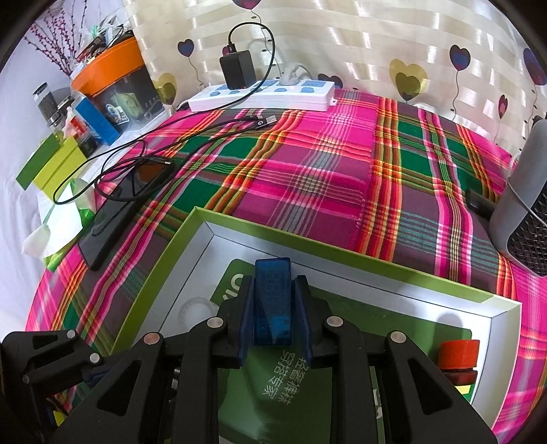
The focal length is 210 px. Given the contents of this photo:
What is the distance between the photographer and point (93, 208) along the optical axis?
21.2cm

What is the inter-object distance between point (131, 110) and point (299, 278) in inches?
19.13

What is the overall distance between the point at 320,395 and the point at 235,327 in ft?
0.23

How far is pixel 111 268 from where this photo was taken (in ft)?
0.54

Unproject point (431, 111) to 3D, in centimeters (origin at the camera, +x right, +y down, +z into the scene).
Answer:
(27.0, -19.9, 23.8)

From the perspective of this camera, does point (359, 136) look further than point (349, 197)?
Yes

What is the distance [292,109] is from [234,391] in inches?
12.56

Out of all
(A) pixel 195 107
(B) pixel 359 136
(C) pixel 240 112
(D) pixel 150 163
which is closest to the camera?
(B) pixel 359 136

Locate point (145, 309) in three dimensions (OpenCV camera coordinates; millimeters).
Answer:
(-81, 51, 110)

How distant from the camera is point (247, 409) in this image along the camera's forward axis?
8.9 centimetres

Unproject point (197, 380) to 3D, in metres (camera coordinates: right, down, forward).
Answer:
(-0.022, 0.046, 0.049)

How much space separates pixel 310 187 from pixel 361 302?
100 mm

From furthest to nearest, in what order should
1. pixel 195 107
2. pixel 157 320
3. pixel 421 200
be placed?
pixel 195 107 > pixel 421 200 > pixel 157 320

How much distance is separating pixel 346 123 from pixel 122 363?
29.2cm

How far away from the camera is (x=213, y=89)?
0.32 m

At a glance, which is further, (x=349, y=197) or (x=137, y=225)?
(x=137, y=225)

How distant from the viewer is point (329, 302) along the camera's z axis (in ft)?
0.39

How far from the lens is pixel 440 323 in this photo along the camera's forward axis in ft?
0.30

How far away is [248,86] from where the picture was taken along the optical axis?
0.942 ft

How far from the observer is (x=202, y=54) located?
0.32 metres

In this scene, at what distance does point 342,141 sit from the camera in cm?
20.8

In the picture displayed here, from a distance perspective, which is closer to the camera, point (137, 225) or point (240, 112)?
point (137, 225)

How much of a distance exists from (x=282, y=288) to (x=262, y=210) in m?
0.07
